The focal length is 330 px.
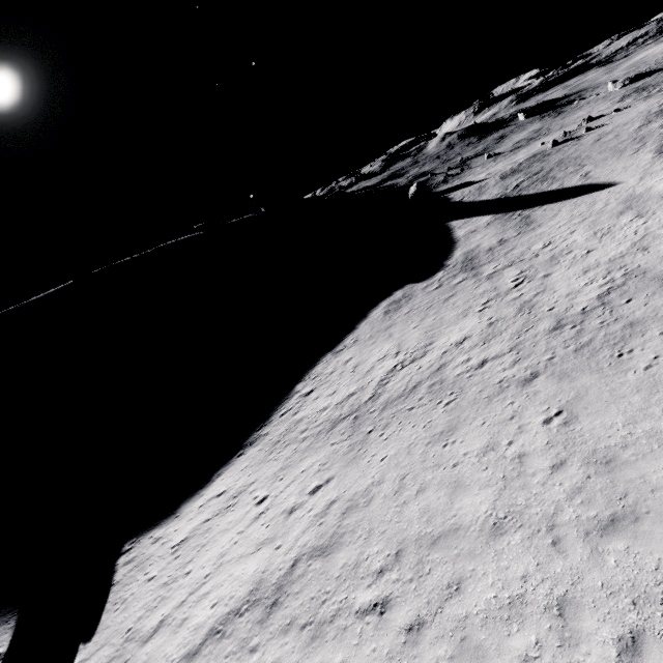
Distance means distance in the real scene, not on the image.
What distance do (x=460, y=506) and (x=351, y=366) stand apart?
14.4 metres

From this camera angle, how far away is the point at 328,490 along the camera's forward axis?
14156mm

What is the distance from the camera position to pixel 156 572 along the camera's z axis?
1574 centimetres

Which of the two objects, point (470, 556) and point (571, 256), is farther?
point (571, 256)

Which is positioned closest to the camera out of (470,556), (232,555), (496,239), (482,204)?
(470,556)

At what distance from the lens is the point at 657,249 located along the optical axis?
1723 cm

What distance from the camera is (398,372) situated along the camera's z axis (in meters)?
19.6

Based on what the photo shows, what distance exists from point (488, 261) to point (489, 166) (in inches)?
2196

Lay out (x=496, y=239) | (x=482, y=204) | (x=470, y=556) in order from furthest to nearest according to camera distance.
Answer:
(x=482, y=204) > (x=496, y=239) > (x=470, y=556)

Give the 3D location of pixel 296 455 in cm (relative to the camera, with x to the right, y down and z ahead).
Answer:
(-189, 676, 1809)

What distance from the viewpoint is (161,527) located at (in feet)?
62.0

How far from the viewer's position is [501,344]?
1656 cm

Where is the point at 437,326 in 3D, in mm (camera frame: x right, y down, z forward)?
(7097, -312, 22156)

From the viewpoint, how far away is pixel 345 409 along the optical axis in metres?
19.3

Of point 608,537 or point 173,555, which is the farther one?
point 173,555

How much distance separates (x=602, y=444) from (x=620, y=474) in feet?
3.53

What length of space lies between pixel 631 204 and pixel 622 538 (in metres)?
26.8

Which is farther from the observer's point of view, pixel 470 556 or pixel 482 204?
pixel 482 204

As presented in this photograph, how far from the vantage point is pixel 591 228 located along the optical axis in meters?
24.2

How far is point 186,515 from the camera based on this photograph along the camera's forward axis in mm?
18859

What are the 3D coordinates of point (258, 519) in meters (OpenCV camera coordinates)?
(-3.34, 8.60, 15.16)

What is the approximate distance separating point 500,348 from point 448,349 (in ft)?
10.1

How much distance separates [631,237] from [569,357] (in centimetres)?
1269
